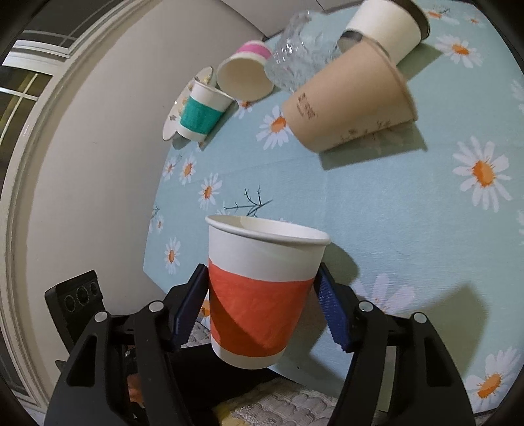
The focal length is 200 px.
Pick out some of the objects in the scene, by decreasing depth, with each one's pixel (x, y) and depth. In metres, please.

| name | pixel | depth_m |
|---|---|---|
| white plate | [207, 74] | 0.357 |
| green and white cup | [206, 104] | 0.260 |
| pink and white cup | [242, 76] | 0.211 |
| brown paper cup | [362, 92] | 0.091 |

